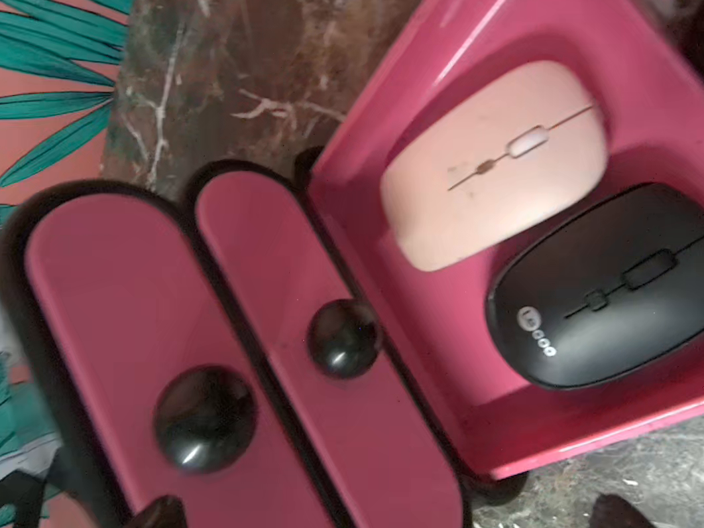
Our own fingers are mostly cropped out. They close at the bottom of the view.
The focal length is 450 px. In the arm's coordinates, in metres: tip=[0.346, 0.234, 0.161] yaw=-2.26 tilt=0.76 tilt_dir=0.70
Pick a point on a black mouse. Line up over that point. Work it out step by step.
Black mouse: at (625, 282)
Going straight down, the gripper lands at: (582, 330)
Error right in the picture ≈ 0.010 m
Error up in the picture ≈ 0.020 m
Picture right, in the arm's axes = (cos(yaw), sin(yaw)) = (cos(-2.26), sin(-2.26)) = (-0.636, -0.772)
Picture up, in the arm's axes = (-sin(yaw), cos(yaw)) = (0.772, -0.636)
Move = error right * picture right + error up * picture up = 0.010 * (-0.636, -0.772) + 0.020 * (0.772, -0.636) = (0.009, -0.020) m
Goal = tip + move = (0.346, 0.234) + (0.009, -0.020) = (0.355, 0.214) m
Length of the move = sqrt(0.009^2 + (-0.020)^2) = 0.022 m
Lined up before the move (within 0.02 m)? 0.022 >= 0.02, so no
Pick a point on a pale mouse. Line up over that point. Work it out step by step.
Pale mouse: at (506, 160)
Going straight down, the gripper lands at: (582, 330)
Error right in the picture ≈ -0.041 m
Error up in the picture ≈ 0.056 m
Picture right, in the arm's axes = (cos(yaw), sin(yaw)) = (cos(-2.26), sin(-2.26)) = (-0.636, -0.772)
Picture up, in the arm's axes = (-sin(yaw), cos(yaw)) = (0.772, -0.636)
Move = error right * picture right + error up * picture up = -0.041 * (-0.636, -0.772) + 0.056 * (0.772, -0.636) = (0.069, -0.004) m
Goal = tip + move = (0.346, 0.234) + (0.069, -0.004) = (0.415, 0.230) m
Length of the move = sqrt(0.069^2 + (-0.004)^2) = 0.069 m
Lined up before the move (within 0.02 m)? 0.069 >= 0.02, so no
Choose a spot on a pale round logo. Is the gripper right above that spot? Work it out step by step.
Pale round logo: at (528, 315)
Going straight down, the gripper lands at: (582, 330)
Error right in the picture ≈ -0.021 m
Error up in the picture ≈ 0.000 m
Picture right, in the arm's axes = (cos(yaw), sin(yaw)) = (cos(-2.26), sin(-2.26)) = (-0.636, -0.772)
Picture up, in the arm's axes = (-sin(yaw), cos(yaw)) = (0.772, -0.636)
Move = error right * picture right + error up * picture up = -0.021 * (-0.636, -0.772) + 0.000 * (0.772, -0.636) = (0.013, 0.016) m
Goal = tip + move = (0.346, 0.234) + (0.013, 0.016) = (0.359, 0.250) m
Length of the move = sqrt(0.013^2 + 0.016^2) = 0.021 m
Lined up (within 0.02 m)? 0.021 >= 0.02, so no
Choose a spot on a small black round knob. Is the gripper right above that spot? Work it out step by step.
Small black round knob: at (205, 412)
Going straight down, the gripper lands at: (582, 330)
Error right in the picture ≈ -0.064 m
Error up in the picture ≈ -0.003 m
Picture right, in the arm's axes = (cos(yaw), sin(yaw)) = (cos(-2.26), sin(-2.26)) = (-0.636, -0.772)
Picture up, in the arm's axes = (-sin(yaw), cos(yaw)) = (0.772, -0.636)
Move = error right * picture right + error up * picture up = -0.064 * (-0.636, -0.772) + (-0.003) * (0.772, -0.636) = (0.038, 0.051) m
Goal = tip + move = (0.346, 0.234) + (0.038, 0.051) = (0.384, 0.285) m
Length of the move = sqrt(0.038^2 + 0.051^2) = 0.064 m
Lined up (within 0.02 m)? 0.064 >= 0.02, so no
